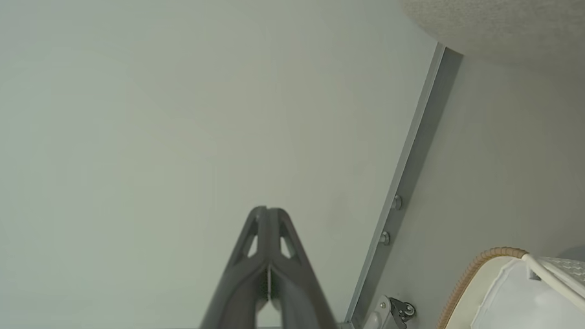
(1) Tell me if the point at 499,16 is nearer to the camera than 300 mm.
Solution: yes
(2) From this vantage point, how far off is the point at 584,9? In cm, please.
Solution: 17.6 cm
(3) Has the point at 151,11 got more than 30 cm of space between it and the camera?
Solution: yes
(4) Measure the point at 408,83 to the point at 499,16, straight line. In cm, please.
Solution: 44.7 cm
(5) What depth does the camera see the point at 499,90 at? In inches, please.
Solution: 23.5 in
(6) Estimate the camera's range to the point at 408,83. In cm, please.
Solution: 66.7 cm
